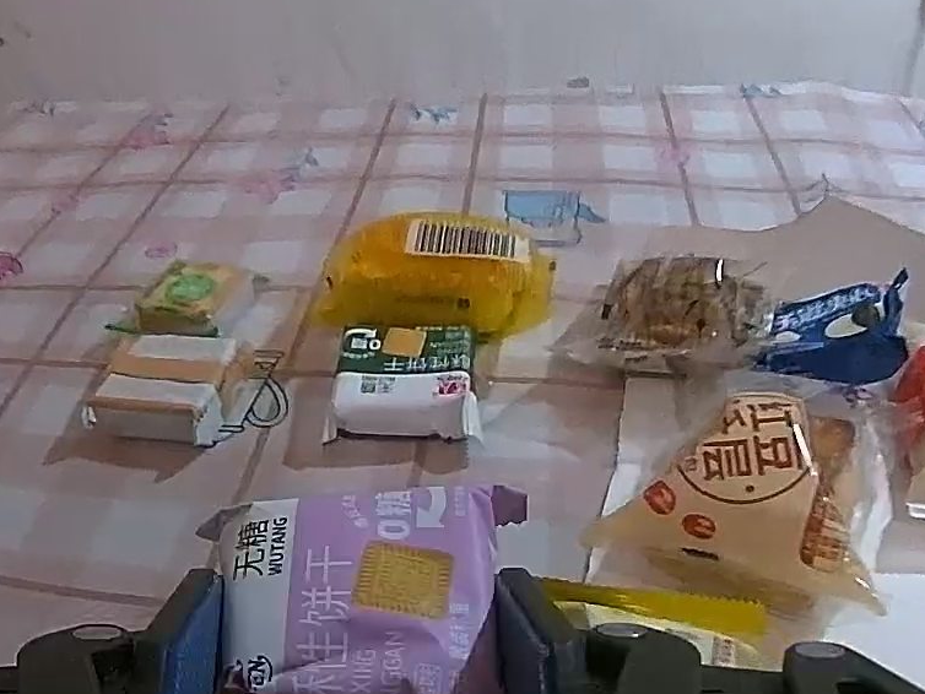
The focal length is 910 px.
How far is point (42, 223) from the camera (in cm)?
52.0
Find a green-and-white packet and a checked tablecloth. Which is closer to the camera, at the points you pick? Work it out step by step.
Green-and-white packet: at (405, 385), depth: about 33.3 cm
Checked tablecloth: at (68, 207), depth: about 53.4 cm
Compare the depths: 33.3 < 53.4
Closer to the camera: green-and-white packet
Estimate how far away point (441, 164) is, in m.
0.53
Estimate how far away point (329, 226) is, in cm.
48.0
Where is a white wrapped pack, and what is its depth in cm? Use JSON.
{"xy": [166, 397], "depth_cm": 34.3}
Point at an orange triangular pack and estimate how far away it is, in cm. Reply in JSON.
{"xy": [761, 508], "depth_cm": 23.4}
